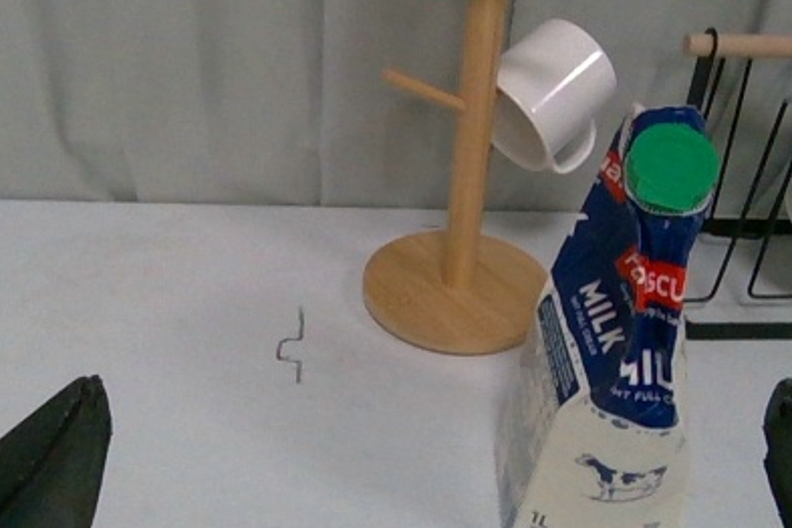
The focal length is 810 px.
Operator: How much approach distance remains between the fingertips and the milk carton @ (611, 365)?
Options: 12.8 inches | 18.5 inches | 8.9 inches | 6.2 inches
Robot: 6.2 inches
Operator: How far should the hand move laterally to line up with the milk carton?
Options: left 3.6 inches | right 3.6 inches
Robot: right 3.6 inches
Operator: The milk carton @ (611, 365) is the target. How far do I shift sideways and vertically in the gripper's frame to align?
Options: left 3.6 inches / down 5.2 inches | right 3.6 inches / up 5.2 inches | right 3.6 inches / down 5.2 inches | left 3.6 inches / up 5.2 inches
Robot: right 3.6 inches / down 5.2 inches
